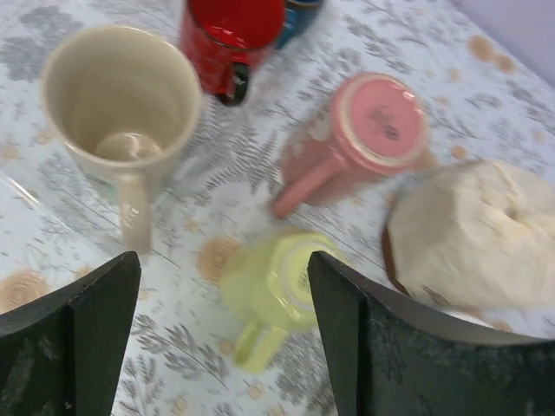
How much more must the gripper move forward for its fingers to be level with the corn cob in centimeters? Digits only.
not in frame
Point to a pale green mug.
[274, 282]
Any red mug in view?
yes
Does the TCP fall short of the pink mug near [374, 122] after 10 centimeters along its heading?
yes
